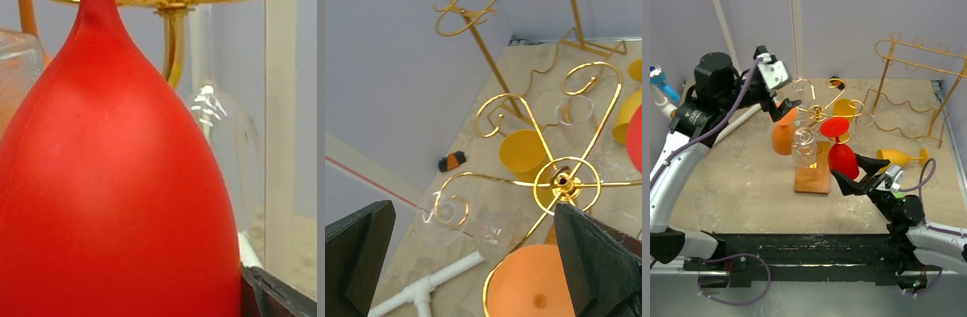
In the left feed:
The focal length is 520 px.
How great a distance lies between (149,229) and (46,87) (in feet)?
0.135

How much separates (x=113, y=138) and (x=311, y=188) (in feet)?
2.200

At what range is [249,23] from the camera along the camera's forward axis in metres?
0.748

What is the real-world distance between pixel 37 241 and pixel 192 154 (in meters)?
0.040

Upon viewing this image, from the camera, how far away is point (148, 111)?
11.6 centimetres

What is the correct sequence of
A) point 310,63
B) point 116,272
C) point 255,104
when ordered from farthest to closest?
point 255,104
point 310,63
point 116,272

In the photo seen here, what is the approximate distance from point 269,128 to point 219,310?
1.101 ft

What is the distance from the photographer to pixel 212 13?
784 millimetres

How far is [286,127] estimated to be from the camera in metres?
0.436

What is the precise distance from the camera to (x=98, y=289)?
10.6cm

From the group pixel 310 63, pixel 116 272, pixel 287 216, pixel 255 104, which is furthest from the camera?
pixel 255 104

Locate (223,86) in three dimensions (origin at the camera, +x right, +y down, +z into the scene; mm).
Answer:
(97, -110, 803)

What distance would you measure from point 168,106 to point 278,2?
1.041 feet

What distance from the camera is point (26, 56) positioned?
0.206 m

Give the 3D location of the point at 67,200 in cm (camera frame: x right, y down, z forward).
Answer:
(-1.9, 0.9, 10.7)

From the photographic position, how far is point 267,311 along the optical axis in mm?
113

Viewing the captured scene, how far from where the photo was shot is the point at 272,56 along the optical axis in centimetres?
42.0

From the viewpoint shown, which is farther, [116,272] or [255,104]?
[255,104]

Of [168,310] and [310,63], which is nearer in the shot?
[168,310]

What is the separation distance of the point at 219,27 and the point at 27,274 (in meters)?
0.719

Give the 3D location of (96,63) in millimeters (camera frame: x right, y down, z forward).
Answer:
(-15, -22, 118)

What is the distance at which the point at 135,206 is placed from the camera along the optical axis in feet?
0.355
